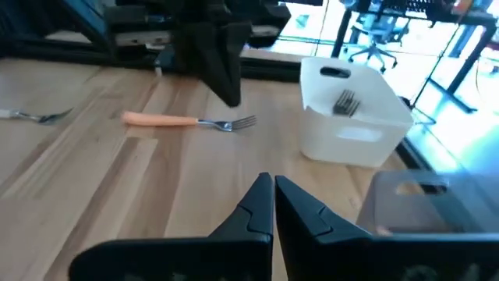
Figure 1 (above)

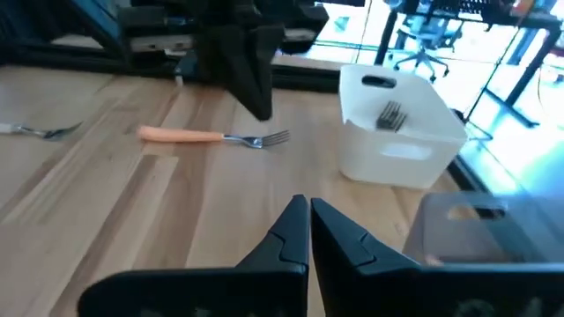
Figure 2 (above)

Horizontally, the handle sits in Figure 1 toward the left.
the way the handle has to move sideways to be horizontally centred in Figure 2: right.
